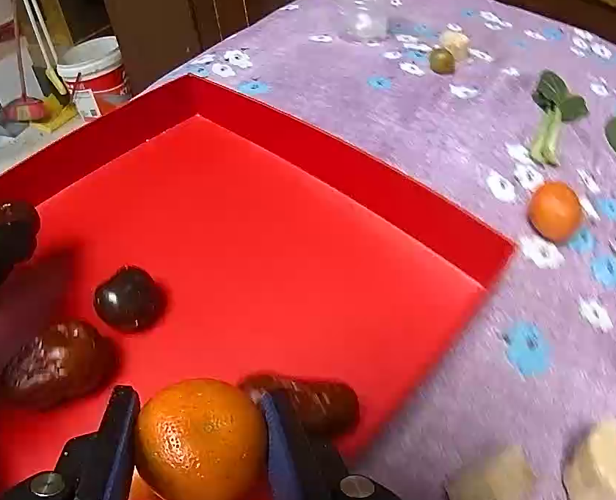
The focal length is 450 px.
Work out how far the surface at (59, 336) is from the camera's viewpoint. 15.4cm
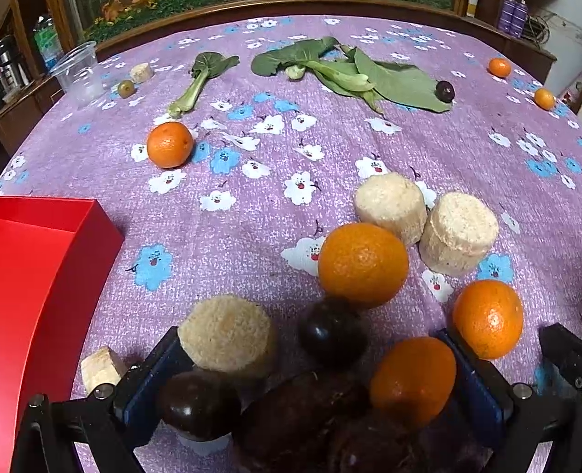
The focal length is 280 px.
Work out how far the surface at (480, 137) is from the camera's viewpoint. 19.0cm
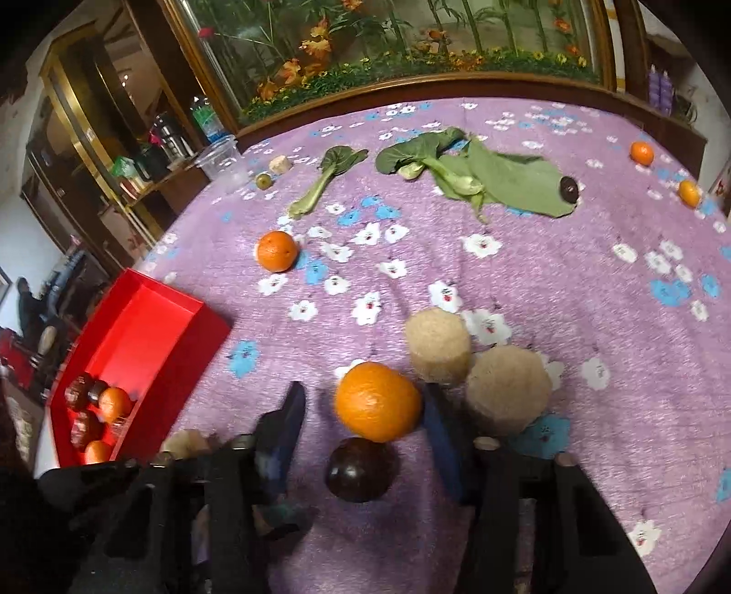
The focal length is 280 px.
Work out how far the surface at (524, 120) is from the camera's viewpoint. 29.0cm
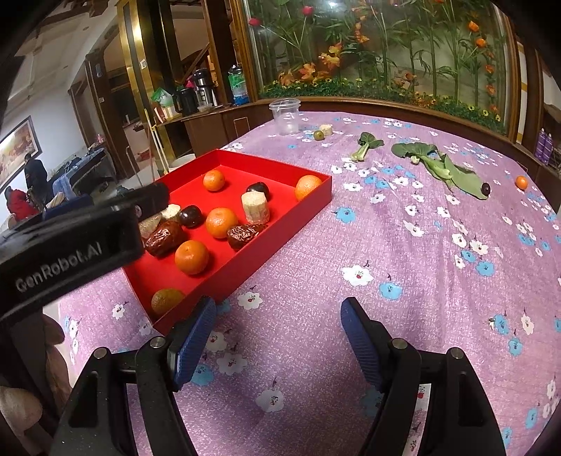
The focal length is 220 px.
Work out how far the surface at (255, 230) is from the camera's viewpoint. 20.0cm
